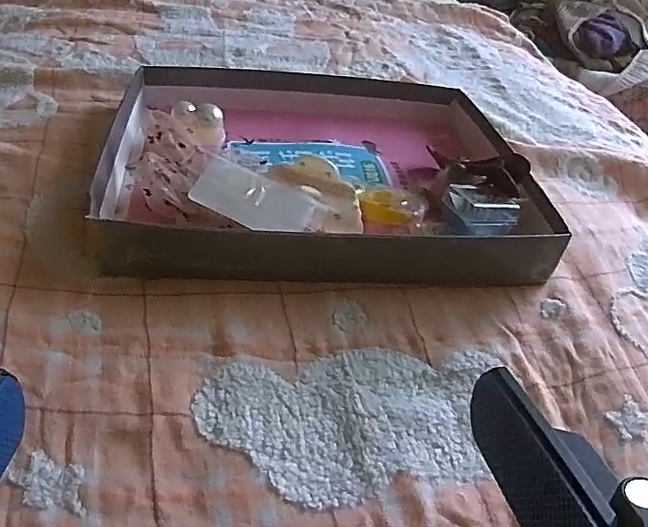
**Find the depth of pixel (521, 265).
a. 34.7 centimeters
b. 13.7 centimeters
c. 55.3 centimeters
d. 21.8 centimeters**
a

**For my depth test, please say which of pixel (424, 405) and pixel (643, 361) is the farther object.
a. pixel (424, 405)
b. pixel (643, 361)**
b

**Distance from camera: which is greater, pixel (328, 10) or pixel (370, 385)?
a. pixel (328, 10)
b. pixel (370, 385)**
a

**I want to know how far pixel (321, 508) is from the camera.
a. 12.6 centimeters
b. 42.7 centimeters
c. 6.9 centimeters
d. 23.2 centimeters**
d

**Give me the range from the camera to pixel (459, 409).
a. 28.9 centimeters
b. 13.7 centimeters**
a

